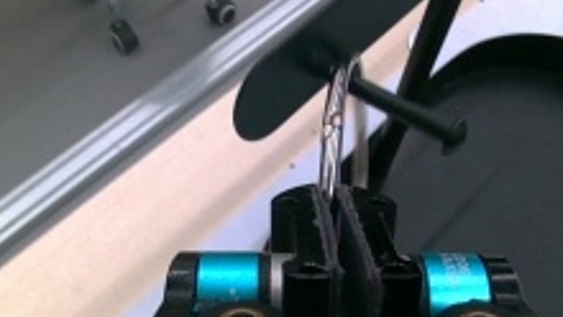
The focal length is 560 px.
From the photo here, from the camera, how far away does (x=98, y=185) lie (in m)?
1.105

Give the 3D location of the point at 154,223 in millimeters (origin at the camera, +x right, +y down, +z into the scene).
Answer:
(-77, 40, 337)

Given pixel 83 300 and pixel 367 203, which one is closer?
pixel 367 203

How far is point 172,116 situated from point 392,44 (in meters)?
0.849

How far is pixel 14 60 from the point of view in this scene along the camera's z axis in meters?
1.292

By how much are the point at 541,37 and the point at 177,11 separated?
1130mm

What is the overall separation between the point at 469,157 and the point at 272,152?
123 millimetres

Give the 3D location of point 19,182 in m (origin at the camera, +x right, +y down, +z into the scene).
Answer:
(-0.531, 0.050, 1.115)

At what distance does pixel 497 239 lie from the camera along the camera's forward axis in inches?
12.22

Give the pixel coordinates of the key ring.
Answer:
(333, 123)

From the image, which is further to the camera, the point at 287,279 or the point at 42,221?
the point at 42,221

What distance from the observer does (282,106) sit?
0.449 ft

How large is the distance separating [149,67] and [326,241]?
124.0 cm

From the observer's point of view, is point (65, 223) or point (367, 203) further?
point (65, 223)

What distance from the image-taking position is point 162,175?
1.174 ft

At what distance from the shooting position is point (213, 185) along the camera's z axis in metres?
0.351

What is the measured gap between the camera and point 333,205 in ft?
0.403

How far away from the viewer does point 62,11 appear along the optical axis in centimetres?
137.7
